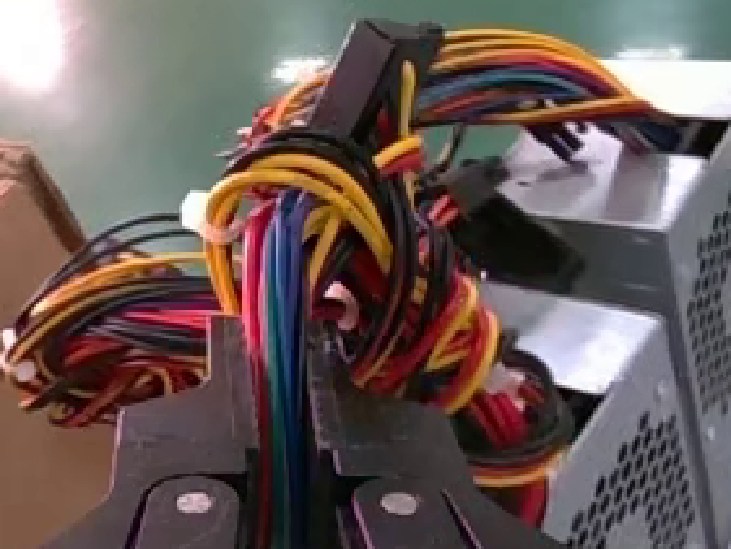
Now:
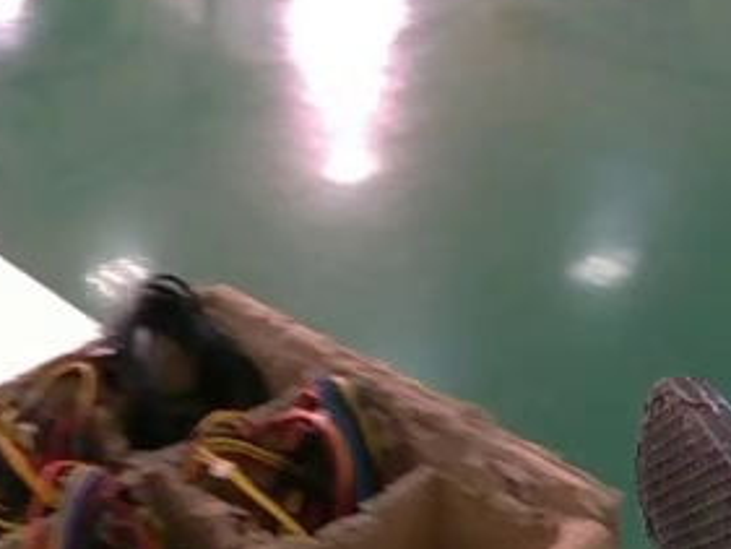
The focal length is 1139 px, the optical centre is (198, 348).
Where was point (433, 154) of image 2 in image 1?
[89, 6]
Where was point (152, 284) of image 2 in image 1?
out of view
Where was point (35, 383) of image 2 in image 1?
out of view
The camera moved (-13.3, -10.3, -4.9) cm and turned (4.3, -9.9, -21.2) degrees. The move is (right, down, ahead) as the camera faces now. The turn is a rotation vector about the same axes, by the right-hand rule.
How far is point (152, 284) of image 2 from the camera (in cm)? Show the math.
Match in image 1: out of view, so can't triangulate
Depth: about 57.7 cm
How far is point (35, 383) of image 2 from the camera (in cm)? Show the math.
Match in image 1: out of view, so can't triangulate
Depth: about 57.0 cm
